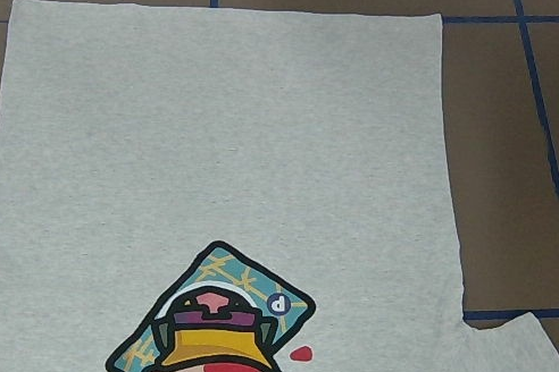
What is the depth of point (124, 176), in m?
0.897
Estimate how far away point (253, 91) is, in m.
0.961
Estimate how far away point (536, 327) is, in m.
0.843
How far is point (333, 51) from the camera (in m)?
0.984
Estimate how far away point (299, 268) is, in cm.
86.0
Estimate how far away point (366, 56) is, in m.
0.982
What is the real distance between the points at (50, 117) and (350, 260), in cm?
39.2
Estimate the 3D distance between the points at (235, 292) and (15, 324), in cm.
23.2
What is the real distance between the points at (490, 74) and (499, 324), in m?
0.329
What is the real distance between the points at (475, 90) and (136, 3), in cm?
44.2
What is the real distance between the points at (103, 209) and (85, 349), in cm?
16.2
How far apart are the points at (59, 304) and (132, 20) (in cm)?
38.1
